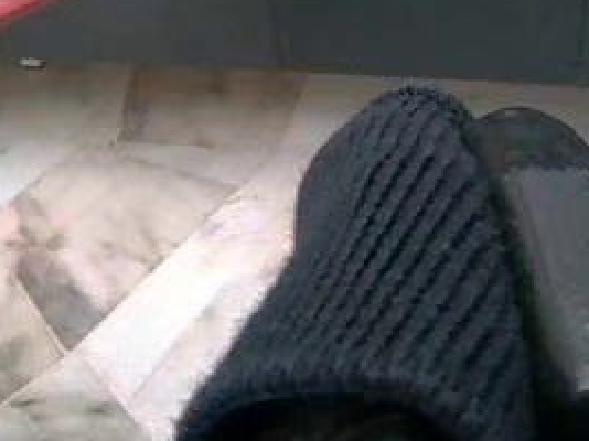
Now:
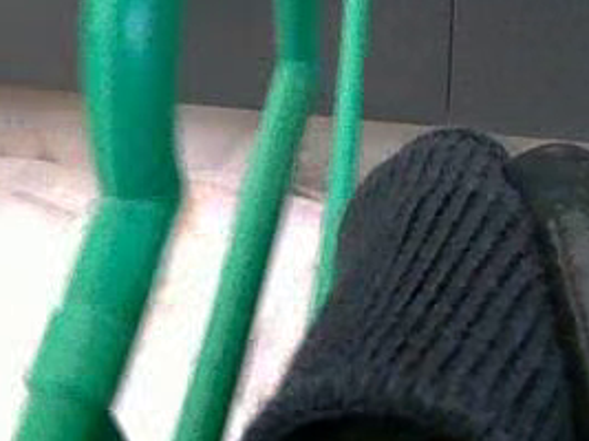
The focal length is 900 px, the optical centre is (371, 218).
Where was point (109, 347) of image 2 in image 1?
moved
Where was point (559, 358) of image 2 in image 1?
on the gripper
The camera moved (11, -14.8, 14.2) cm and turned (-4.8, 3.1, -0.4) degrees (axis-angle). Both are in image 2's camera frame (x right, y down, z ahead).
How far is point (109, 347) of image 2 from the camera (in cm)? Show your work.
Same point in image 1: it moved, so can't triangulate
Estimated depth: about 6.6 cm
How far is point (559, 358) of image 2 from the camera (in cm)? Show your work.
Same point in image 1: it moves with the camera, so can't triangulate
Estimated depth: about 6.4 cm
